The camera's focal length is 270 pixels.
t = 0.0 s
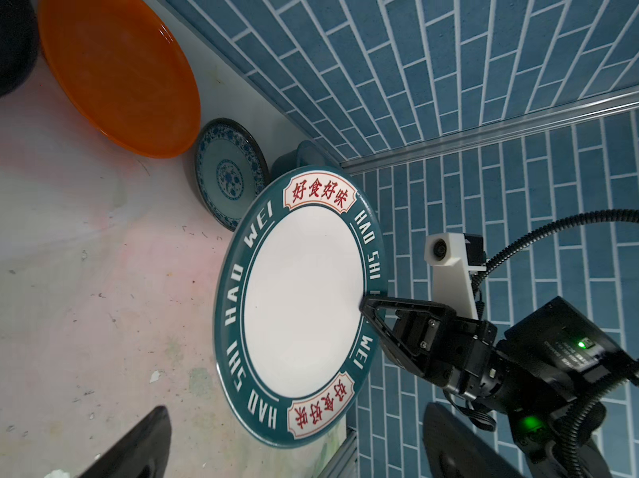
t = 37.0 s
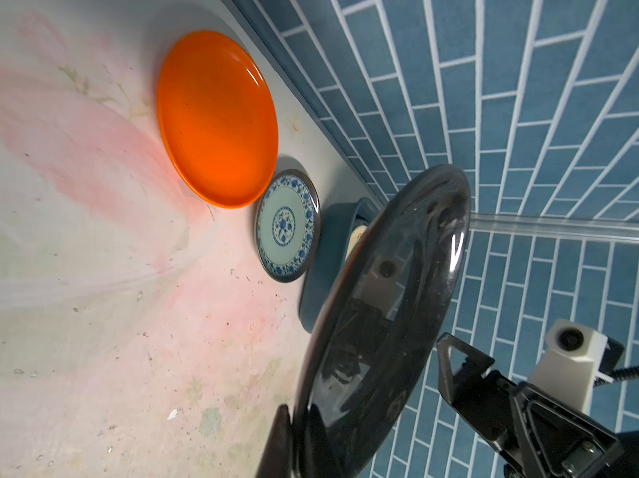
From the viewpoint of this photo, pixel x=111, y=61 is 19.7 centimeters away.
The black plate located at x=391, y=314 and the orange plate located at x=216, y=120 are 25.0 centimeters apart.
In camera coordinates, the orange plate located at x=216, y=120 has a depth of 27.6 centimeters.
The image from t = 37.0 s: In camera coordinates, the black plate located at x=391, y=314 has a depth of 13.5 centimeters.
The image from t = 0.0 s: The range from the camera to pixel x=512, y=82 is 54.6 centimeters.
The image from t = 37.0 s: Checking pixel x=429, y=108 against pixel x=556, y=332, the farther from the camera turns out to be pixel x=429, y=108.
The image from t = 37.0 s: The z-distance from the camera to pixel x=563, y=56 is 29.9 centimeters.
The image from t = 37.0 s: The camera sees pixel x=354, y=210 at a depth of 43.2 centimeters.
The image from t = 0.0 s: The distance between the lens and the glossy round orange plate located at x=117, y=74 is 26.1 centimeters.
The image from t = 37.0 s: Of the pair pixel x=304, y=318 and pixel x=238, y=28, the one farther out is pixel x=304, y=318.
